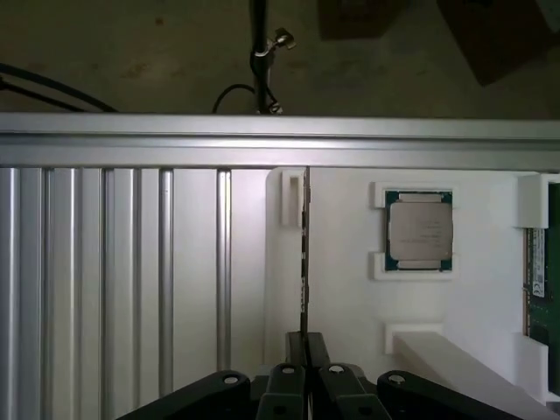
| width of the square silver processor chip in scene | 4.2 cm |
